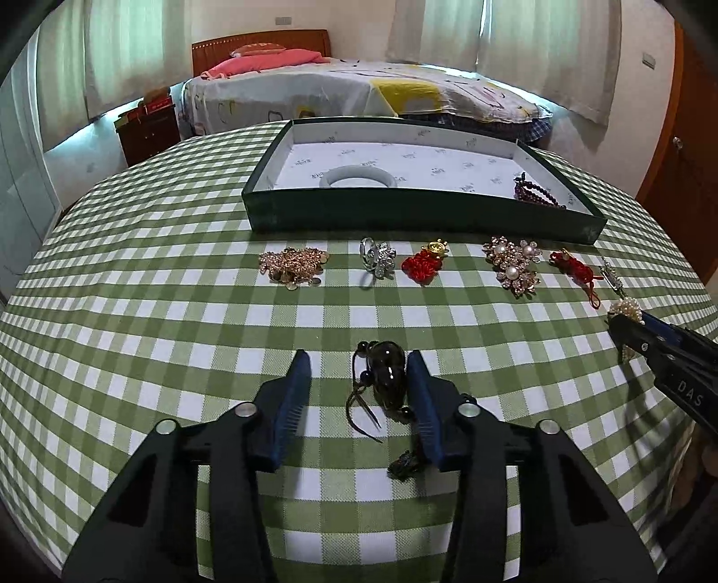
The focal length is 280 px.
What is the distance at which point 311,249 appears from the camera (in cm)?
17.8

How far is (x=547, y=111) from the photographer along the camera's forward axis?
110.8 centimetres

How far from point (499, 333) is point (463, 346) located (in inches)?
1.01

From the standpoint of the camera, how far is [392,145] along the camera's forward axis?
1.068ft

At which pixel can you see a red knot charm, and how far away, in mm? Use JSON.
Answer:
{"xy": [424, 265], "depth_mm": 166}

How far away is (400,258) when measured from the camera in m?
0.181

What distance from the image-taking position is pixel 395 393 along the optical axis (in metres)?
0.111

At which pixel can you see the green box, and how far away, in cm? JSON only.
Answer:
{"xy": [404, 213], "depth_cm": 18.7}

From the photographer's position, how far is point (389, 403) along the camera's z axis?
4.39 inches

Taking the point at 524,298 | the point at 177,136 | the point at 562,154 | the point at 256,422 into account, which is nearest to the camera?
the point at 256,422

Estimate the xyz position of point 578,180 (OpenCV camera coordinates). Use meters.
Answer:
(0.399, -0.200, 0.356)

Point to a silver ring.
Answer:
[376, 258]

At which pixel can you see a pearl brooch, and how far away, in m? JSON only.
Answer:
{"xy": [514, 265], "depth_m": 0.166}

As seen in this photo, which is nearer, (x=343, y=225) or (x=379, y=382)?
(x=379, y=382)

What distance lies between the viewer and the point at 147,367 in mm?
117

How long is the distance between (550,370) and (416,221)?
0.444 feet

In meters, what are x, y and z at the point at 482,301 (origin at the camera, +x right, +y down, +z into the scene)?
(0.075, 0.007, 0.159)

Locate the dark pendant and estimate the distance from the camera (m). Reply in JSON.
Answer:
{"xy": [388, 375], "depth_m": 0.115}

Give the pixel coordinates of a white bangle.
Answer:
[359, 178]

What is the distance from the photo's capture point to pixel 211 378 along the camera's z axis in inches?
4.69

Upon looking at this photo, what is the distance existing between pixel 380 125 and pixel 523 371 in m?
0.327

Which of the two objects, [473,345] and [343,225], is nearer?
[473,345]

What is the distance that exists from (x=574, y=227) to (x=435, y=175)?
0.155m
